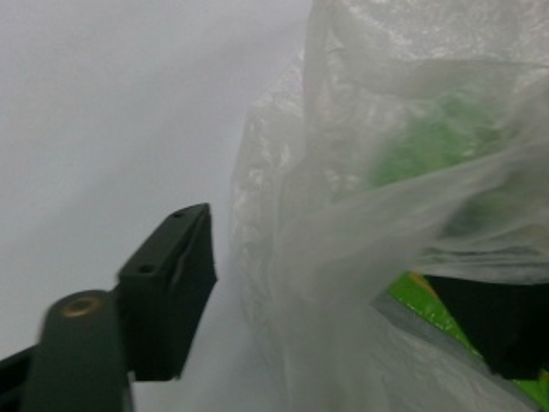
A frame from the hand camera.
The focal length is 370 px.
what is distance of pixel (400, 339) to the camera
113mm
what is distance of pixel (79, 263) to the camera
146mm
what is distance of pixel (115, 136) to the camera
158mm
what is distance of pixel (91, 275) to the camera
145mm
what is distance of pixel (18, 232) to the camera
147mm
